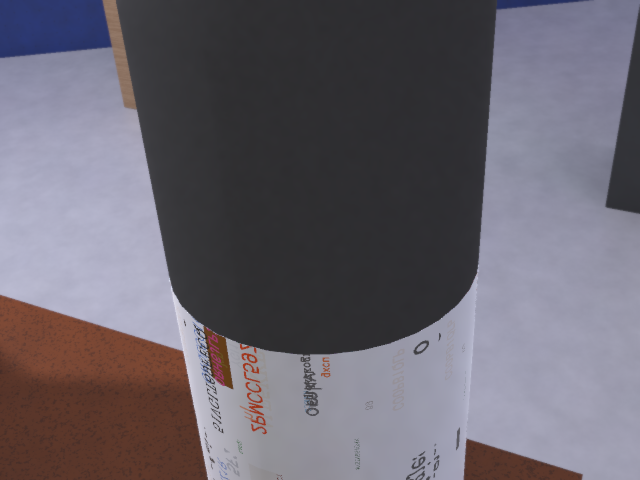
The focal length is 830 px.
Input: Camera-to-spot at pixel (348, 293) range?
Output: 7.5 in
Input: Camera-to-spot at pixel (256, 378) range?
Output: 8.3 in
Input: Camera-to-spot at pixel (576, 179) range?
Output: 69.7 in
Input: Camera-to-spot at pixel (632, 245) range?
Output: 61.6 in
